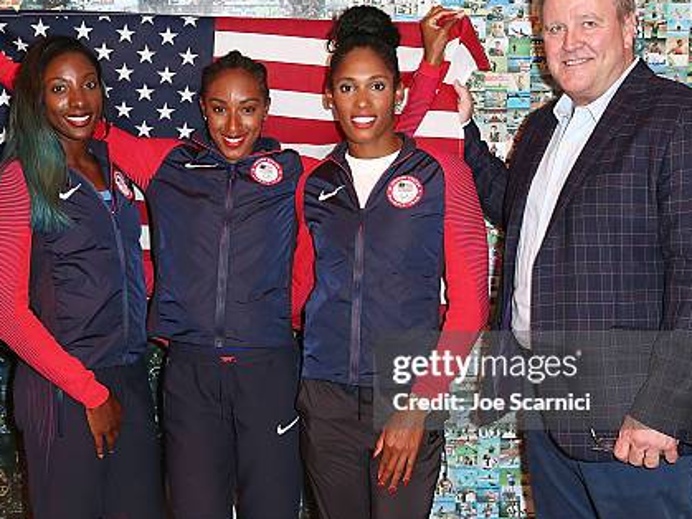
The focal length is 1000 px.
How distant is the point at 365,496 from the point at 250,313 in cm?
56

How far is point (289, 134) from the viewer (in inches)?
123

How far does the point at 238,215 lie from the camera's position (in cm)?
260

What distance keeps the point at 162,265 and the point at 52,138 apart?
44 centimetres

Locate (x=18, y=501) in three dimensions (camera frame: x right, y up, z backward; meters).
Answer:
(-1.10, -0.82, -3.29)

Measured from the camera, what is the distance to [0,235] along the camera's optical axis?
96.2 inches

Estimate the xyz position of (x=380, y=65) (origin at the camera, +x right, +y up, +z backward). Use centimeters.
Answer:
(9, 50, -256)

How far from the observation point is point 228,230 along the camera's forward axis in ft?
8.50

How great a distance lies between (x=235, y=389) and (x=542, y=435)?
2.60 feet

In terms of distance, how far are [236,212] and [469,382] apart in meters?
1.21

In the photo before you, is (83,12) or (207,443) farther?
(83,12)

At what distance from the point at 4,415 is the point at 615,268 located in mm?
2037

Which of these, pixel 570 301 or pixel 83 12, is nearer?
pixel 570 301

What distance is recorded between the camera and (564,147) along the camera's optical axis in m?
2.47

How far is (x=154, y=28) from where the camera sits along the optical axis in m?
3.10

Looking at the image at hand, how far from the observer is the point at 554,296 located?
7.81 ft

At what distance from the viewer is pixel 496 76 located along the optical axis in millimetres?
3301

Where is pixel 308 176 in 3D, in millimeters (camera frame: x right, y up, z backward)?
(-102, 222, -2659)

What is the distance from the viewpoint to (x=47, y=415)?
8.24ft

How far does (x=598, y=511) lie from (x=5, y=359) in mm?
1911

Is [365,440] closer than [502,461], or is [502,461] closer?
[365,440]
